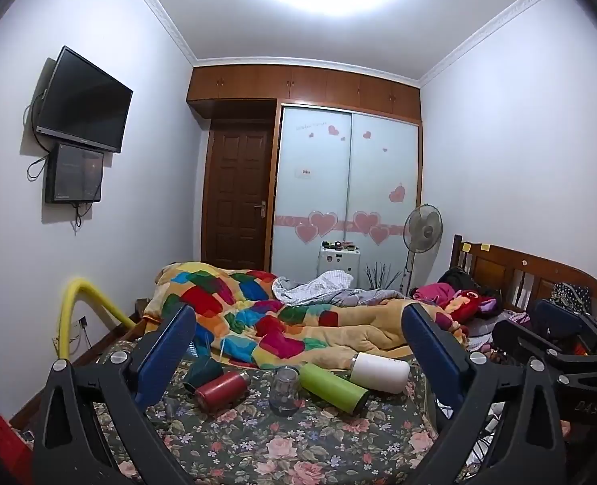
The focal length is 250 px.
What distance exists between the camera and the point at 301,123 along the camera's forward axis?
2.28 meters

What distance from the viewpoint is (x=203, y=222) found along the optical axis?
2.99 metres

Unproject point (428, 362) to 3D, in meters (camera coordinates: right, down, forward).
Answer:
(0.058, 0.054, 0.089)

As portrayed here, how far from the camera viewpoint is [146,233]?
5.969 ft

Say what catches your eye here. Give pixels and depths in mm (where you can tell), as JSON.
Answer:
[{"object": "wooden headboard", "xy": [519, 274]}, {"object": "dark teal cup", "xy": [204, 372], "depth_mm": 461}, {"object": "yellow padded rail", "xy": [66, 315]}, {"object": "colourful quilt", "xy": [266, 318], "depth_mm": 963}, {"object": "white bottle", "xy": [381, 372], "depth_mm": 478}, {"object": "floral bedsheet", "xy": [282, 454]}]

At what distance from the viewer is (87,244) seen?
1.06 meters

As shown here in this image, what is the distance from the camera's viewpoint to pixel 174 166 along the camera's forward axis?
2.21 meters

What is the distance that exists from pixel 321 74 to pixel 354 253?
6.130 feet

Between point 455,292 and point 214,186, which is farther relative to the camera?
point 214,186

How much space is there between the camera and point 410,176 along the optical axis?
2.36 meters

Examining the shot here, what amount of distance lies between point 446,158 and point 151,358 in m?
2.40

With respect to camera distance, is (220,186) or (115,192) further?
(220,186)

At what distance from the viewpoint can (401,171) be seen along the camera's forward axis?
2347mm

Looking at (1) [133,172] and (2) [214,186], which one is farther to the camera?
(2) [214,186]

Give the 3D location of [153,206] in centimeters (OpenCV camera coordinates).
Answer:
(-128.5, -31.0, 190.4)

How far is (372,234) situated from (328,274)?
1210 mm

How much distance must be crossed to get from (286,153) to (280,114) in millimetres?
409

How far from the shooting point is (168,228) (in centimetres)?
223.5
